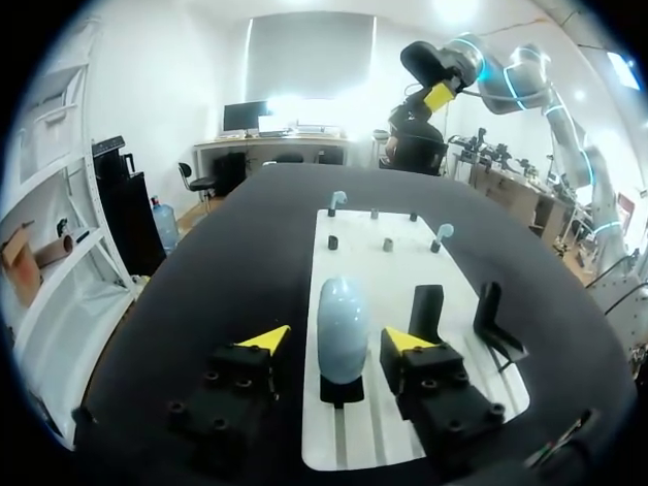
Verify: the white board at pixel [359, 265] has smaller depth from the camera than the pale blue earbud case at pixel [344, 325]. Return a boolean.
false
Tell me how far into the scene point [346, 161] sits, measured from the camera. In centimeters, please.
It's roughly 203.8 cm from the lens.
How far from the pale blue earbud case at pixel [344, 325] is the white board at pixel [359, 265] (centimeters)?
12.5 cm
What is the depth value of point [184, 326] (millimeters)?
It's about 138 mm away.
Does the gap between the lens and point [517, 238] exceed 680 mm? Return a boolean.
false
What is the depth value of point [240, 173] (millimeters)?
The depth is 2404 mm.
